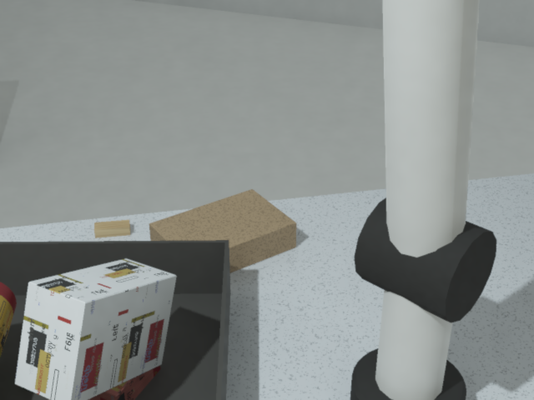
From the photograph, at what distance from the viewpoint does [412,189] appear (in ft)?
1.894

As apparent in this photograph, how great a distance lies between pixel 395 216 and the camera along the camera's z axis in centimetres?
60.7

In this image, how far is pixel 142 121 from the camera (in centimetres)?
296.8

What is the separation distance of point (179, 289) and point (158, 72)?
2.628m

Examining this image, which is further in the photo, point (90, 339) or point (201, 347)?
point (201, 347)

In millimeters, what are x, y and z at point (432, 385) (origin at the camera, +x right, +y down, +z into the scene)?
(150, 168, 696)

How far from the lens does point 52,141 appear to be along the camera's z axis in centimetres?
282.1

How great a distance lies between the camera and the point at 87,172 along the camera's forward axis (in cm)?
262.1

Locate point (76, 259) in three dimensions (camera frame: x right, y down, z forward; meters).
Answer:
(-0.215, 0.067, 0.866)

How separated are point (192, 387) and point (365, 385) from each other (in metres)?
0.172

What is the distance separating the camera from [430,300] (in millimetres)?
617

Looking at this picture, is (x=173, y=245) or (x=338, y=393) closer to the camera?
(x=338, y=393)

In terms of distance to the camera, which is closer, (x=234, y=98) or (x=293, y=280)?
(x=293, y=280)

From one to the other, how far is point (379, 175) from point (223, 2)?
1.923 m

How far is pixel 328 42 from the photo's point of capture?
147.18 inches

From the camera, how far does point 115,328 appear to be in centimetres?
66.4

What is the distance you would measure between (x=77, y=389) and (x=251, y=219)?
0.381 meters

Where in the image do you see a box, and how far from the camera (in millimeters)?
(235, 223), 956 millimeters
